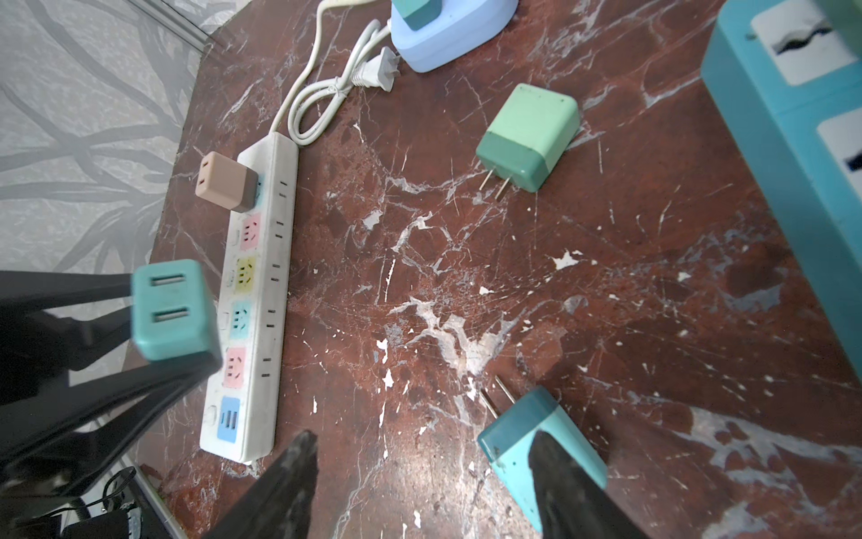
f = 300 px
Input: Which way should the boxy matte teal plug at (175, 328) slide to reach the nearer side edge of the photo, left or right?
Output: Left.
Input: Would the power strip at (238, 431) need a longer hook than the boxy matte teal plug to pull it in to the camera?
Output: Yes.
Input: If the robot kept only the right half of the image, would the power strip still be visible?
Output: No.
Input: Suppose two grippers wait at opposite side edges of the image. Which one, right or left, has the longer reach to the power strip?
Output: Right.
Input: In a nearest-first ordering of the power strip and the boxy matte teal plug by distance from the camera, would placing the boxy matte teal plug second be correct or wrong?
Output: Wrong.
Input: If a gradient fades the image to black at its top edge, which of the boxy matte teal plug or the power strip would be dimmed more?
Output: The boxy matte teal plug.
